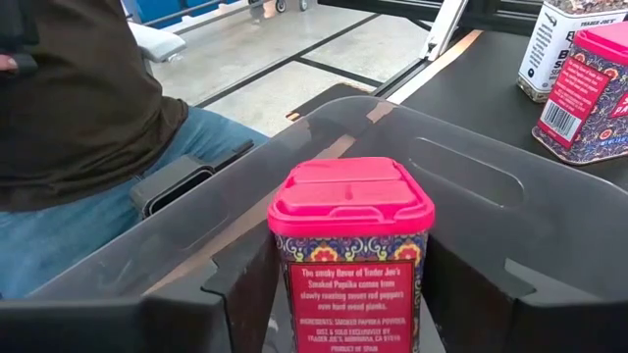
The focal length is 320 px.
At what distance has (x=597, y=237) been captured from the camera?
11.4cm

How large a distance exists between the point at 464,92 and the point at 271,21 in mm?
2905

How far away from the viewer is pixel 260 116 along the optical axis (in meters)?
1.684

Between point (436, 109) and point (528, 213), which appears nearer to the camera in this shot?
point (528, 213)

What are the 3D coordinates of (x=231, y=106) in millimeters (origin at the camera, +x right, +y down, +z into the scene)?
(-470, -401, 1796)

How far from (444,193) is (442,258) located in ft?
0.283

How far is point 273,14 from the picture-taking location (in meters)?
2.994

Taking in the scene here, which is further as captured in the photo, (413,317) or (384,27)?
(384,27)

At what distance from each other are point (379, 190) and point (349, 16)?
2977 mm

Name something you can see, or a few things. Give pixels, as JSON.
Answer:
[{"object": "seated person", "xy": [89, 128]}]

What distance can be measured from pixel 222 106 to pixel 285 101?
367 millimetres

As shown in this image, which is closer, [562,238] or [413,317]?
[413,317]

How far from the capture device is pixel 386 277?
8.1 cm

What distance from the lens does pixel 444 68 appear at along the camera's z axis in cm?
35.2

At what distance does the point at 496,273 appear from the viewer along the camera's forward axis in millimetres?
67

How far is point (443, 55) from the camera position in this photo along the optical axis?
37.3 cm

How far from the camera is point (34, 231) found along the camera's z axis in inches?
17.38

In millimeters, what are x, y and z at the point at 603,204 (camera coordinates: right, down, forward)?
(101, 9, 110)
